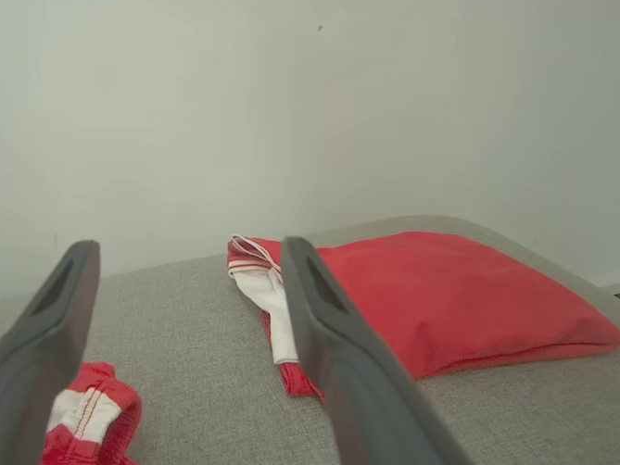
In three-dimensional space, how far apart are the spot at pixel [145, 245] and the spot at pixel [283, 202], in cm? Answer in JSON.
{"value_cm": 20.2}

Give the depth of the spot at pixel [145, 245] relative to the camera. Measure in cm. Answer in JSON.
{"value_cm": 60.2}

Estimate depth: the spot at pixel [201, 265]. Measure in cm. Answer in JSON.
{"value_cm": 44.9}

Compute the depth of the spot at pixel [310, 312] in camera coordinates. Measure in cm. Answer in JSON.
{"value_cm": 8.9}

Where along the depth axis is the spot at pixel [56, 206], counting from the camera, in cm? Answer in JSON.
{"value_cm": 54.5}

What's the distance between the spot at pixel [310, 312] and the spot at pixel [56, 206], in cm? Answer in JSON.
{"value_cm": 56.4}

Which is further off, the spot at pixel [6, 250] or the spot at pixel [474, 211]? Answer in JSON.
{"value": "spot at pixel [474, 211]"}

